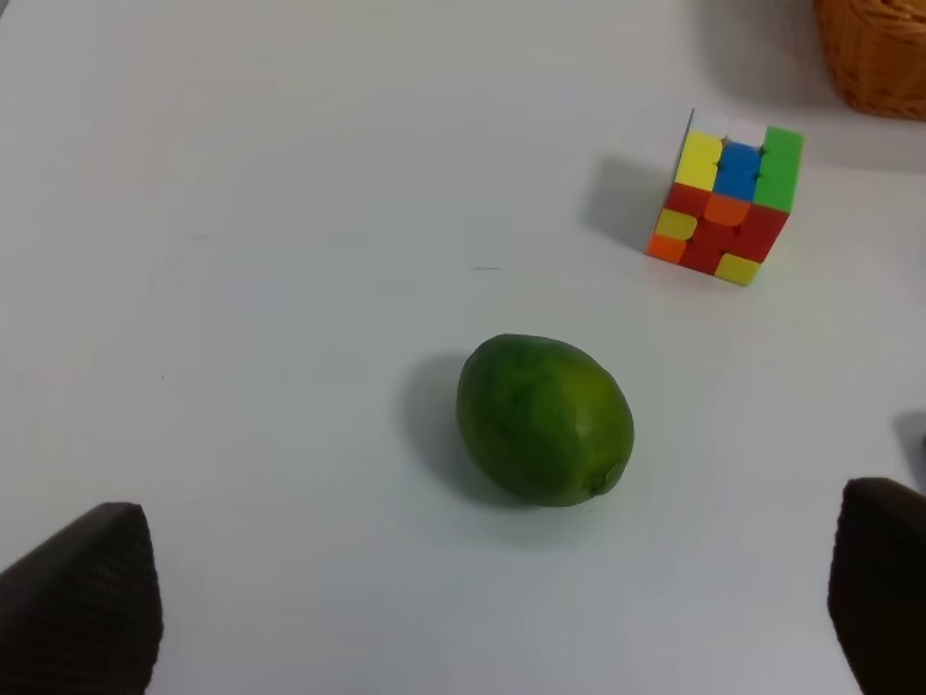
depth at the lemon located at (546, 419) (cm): 25
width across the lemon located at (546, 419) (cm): 5
